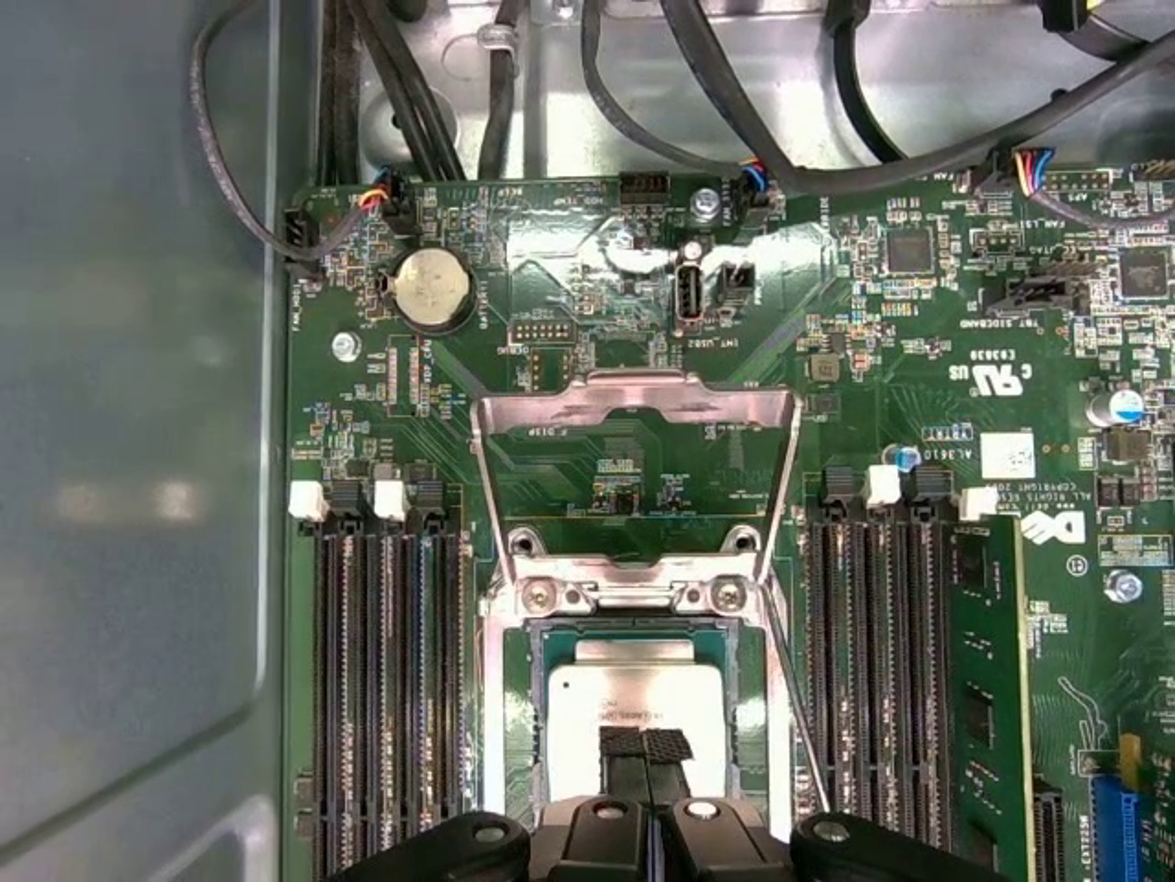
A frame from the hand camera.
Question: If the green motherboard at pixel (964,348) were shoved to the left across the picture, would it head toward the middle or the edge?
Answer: The middle.

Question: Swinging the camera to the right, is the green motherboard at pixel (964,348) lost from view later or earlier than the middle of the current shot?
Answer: Later.

